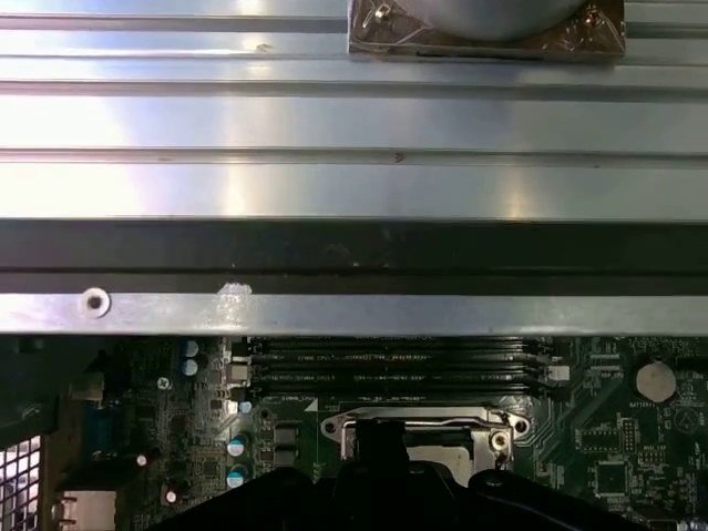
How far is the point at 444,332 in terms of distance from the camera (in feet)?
0.24

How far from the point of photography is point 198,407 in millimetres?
214

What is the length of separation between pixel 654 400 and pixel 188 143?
280mm

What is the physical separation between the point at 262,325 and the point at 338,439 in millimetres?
161

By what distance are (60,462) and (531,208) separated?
26.6 centimetres

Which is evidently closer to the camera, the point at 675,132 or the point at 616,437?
the point at 616,437

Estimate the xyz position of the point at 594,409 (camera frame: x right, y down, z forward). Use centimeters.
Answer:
(12.1, 7.2, 21.8)

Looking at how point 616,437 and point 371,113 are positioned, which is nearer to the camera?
point 616,437

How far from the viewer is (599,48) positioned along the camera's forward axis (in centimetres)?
25.1

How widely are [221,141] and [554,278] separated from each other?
0.22 metres

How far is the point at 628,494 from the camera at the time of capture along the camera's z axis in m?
0.21

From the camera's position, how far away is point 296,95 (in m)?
0.26

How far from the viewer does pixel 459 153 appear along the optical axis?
0.26 meters

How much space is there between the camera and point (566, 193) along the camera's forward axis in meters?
0.25

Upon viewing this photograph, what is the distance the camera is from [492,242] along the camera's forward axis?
72mm

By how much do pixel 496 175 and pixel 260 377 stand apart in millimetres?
171

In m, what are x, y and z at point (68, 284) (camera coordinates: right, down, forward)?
(-0.047, 0.003, 0.071)

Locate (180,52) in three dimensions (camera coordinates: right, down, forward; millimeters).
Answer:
(-101, -124, 255)

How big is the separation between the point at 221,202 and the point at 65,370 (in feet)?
0.40

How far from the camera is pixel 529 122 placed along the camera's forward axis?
0.843 ft

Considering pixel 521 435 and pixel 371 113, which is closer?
pixel 521 435
